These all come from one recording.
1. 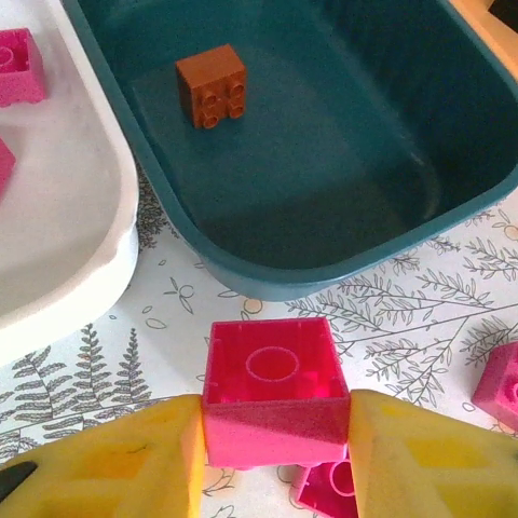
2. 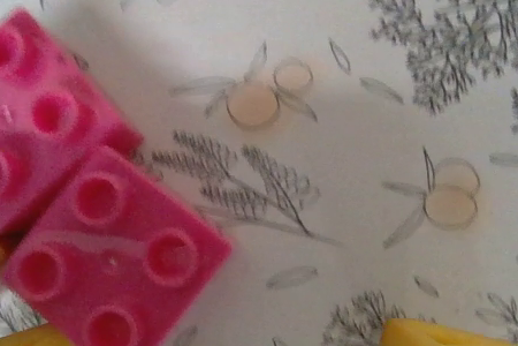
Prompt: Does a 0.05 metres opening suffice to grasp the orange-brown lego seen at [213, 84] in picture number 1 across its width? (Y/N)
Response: Y

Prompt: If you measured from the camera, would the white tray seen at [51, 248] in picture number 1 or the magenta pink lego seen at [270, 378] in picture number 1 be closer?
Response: The magenta pink lego is closer.

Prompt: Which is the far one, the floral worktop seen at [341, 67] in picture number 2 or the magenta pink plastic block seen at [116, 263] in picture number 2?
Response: Farther: the floral worktop

